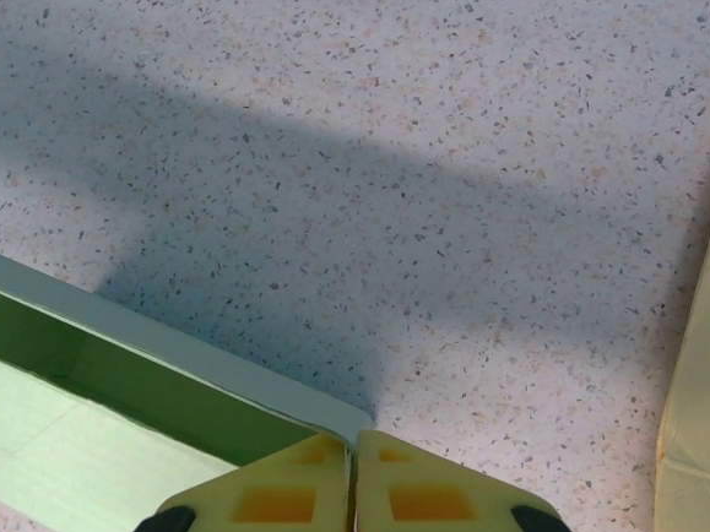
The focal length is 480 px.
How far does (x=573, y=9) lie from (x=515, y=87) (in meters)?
0.046

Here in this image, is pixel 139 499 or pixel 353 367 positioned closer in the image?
pixel 139 499

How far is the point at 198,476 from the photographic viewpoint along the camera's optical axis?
10.8 centimetres

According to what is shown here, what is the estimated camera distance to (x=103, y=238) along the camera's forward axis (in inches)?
9.30

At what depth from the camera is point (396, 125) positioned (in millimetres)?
229

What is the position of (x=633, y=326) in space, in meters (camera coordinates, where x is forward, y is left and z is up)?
(0.208, -0.120, -0.026)

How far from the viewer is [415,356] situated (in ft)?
0.705

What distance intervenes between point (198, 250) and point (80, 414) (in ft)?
0.415

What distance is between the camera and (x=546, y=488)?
202 millimetres

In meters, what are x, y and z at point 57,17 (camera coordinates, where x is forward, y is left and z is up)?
(0.254, 0.160, 0.133)

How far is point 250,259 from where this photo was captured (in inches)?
8.96

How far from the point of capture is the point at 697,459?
0.193 meters

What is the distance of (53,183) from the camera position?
243 mm

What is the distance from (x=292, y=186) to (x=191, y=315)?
78 mm

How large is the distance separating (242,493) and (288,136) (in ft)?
0.630

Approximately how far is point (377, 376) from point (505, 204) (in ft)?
0.319

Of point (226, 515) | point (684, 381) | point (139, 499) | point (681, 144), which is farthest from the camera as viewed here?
point (681, 144)

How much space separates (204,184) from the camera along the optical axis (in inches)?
9.23

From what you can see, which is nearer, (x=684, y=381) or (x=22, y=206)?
(x=684, y=381)

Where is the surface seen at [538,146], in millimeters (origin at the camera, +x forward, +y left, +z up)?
(221, -84, 54)

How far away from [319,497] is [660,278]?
0.200 m

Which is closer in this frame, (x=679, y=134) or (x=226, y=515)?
(x=226, y=515)

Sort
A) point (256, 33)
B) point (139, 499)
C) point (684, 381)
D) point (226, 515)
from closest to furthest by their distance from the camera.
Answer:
point (226, 515), point (139, 499), point (684, 381), point (256, 33)
